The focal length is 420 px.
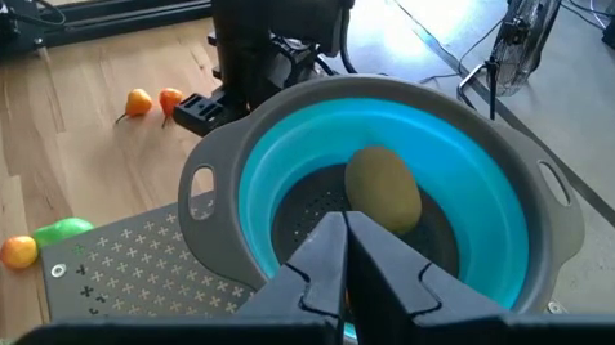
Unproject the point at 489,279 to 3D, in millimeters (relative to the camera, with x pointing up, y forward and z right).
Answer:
(-66, 258, 112)

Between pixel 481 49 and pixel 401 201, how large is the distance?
223.5cm

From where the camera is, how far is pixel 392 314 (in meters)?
0.067

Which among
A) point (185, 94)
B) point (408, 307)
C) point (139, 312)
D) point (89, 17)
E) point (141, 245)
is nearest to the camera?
point (408, 307)

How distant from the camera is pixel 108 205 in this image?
0.461 m

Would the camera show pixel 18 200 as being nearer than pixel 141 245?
No

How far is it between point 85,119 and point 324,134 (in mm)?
365

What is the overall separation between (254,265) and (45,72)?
522mm

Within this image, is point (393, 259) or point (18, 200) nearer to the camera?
point (393, 259)

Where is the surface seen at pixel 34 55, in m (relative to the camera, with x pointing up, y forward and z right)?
(0.166, 0.582, -0.387)

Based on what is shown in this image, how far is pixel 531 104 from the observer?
1996 millimetres

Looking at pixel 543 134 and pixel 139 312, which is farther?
pixel 543 134

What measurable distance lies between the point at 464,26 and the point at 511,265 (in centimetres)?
240.8

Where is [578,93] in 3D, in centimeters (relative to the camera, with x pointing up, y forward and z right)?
(40.7, 209.7, 138.9)

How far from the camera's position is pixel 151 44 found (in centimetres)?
62.7

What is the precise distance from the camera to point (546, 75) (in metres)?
2.153

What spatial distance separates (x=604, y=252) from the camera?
153.6 centimetres

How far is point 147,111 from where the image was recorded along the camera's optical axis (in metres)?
0.543

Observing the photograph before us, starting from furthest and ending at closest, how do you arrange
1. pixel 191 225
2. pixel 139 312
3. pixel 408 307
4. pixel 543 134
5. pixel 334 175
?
1. pixel 543 134
2. pixel 334 175
3. pixel 139 312
4. pixel 191 225
5. pixel 408 307

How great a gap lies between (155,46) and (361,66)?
59.32 inches

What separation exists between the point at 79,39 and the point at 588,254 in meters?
1.721

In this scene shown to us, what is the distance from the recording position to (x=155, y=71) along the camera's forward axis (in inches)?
23.32

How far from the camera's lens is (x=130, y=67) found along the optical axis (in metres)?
0.592
